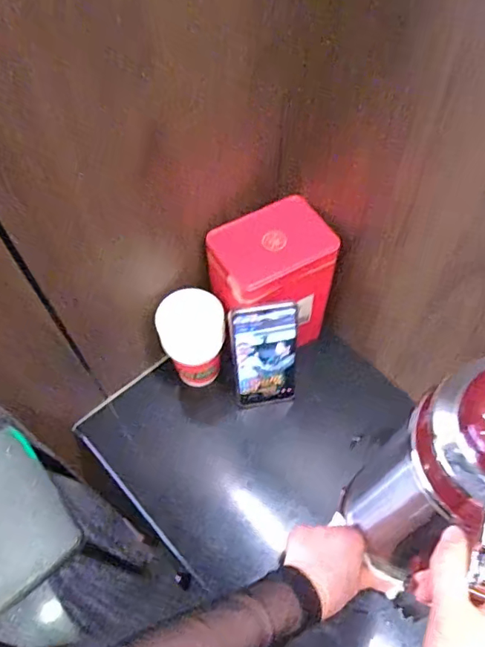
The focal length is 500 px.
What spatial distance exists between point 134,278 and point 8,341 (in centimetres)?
15.1

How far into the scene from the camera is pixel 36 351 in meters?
0.51

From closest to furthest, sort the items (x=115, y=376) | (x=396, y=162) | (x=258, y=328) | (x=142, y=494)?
(x=396, y=162)
(x=258, y=328)
(x=115, y=376)
(x=142, y=494)

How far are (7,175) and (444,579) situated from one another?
1.333 ft

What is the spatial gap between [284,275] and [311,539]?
28.0 cm

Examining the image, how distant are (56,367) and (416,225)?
15.90 inches

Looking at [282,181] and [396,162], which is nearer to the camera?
[396,162]

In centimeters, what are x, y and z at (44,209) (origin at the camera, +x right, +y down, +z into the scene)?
(-16.1, -9.2, 42.5)

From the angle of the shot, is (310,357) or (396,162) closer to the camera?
(396,162)

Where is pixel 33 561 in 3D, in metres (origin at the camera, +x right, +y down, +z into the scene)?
(-0.389, 0.442, 0.931)

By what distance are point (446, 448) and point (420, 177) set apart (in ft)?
0.82

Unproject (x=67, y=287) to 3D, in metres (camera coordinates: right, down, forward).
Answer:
(-0.168, -0.034, 0.496)

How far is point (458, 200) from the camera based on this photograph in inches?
16.98

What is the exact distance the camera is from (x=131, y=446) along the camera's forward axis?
0.75 meters

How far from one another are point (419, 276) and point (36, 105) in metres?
0.37

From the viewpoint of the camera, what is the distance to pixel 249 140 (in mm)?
536

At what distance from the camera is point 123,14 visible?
38.0 cm

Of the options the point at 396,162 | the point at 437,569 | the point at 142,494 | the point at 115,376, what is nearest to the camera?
the point at 437,569

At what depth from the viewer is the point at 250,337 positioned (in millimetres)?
580

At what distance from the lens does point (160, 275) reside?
596mm

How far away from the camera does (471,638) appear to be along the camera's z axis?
0.936ft

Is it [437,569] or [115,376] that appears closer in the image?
[437,569]

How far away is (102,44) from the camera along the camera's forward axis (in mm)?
380
